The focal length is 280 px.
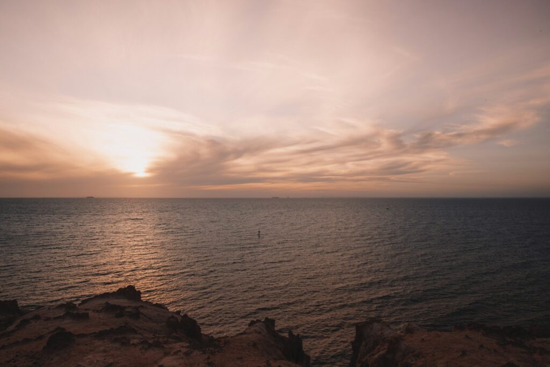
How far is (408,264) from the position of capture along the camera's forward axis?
5475 centimetres

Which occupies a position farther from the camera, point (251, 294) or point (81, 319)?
point (251, 294)

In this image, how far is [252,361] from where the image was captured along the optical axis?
59.4ft

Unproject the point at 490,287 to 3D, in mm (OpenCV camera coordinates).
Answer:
(33188, 15993, 42688)

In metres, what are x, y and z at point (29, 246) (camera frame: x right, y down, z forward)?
(-60.17, 15.39, 67.75)

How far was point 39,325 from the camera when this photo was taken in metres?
21.7

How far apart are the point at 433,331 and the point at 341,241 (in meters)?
58.6

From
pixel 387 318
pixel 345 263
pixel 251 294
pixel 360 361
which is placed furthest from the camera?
pixel 345 263

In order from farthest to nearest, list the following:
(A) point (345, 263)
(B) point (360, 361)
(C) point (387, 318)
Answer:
(A) point (345, 263), (C) point (387, 318), (B) point (360, 361)

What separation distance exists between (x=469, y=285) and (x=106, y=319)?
48.9 metres

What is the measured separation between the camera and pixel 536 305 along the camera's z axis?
3650cm

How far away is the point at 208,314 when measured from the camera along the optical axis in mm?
34656

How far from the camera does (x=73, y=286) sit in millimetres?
42125

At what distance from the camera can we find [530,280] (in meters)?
45.3

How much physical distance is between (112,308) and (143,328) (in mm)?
4301

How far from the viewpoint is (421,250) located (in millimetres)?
66438

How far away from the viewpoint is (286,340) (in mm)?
24578

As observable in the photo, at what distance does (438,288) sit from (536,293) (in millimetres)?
13193

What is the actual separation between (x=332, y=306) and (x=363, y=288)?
8525mm

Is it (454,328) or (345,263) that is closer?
(454,328)

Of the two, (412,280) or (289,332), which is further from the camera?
(412,280)

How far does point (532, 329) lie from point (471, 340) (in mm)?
5904

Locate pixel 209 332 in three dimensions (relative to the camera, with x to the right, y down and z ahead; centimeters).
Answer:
(-722, 1638, 3036)
